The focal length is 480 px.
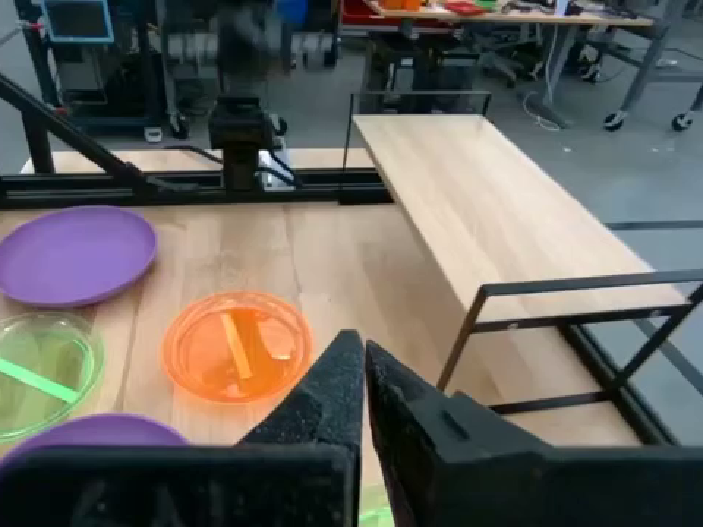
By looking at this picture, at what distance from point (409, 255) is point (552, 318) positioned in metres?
0.294

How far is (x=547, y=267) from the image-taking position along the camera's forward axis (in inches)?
16.32

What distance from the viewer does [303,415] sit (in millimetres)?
66

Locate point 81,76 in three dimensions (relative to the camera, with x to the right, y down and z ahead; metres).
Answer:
(-1.444, -1.000, 2.407)

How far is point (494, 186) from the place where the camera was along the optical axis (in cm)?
52.5

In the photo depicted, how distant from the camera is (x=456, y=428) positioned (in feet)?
0.209

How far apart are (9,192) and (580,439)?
2.531 feet

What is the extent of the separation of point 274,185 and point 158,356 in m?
0.338

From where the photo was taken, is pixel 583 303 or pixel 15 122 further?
pixel 15 122

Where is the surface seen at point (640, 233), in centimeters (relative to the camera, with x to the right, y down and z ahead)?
(138.3, -14.4, 240.4)

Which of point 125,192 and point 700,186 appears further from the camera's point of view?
point 700,186

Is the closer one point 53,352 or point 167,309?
point 53,352

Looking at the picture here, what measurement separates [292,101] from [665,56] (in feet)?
9.051

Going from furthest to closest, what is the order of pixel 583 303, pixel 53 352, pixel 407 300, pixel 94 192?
pixel 94 192 > pixel 407 300 > pixel 53 352 > pixel 583 303

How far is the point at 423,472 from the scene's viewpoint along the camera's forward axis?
0.214 feet

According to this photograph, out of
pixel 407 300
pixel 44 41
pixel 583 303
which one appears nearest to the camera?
pixel 583 303

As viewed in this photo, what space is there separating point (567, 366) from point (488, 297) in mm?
251

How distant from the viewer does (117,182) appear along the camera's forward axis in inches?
26.70

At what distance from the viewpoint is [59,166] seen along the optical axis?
72.1cm

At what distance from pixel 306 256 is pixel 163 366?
0.239 meters

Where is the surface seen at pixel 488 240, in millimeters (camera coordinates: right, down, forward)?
(122, -20, 440)

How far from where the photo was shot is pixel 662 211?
257.8 centimetres

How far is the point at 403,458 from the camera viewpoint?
0.245 feet
